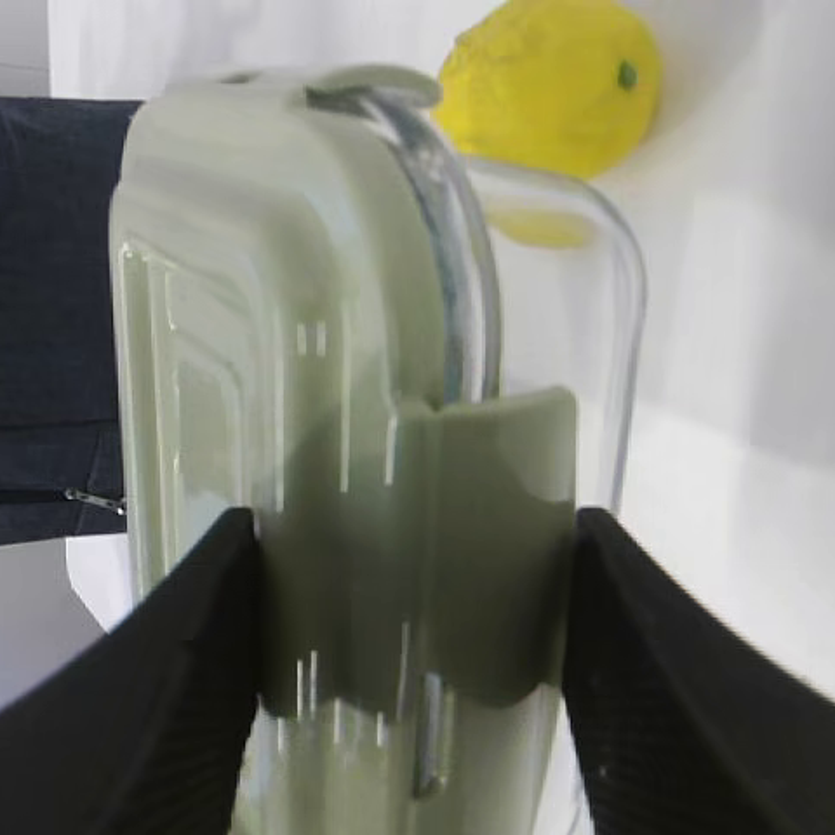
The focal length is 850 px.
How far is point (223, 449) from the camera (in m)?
0.13
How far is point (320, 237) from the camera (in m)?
0.10
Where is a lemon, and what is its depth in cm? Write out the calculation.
Position in the image: (548, 82)
Endpoints: (449, 57), (656, 102)
Size in the image = sqrt((656 - 449)^2 + (102 - 57)^2) = 212 px
Real size ≈ 5.6 cm
Distance = focal length * real size / size in the image = 850 * 5.6 / 212 = 22.5 cm
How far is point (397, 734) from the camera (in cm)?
10.2
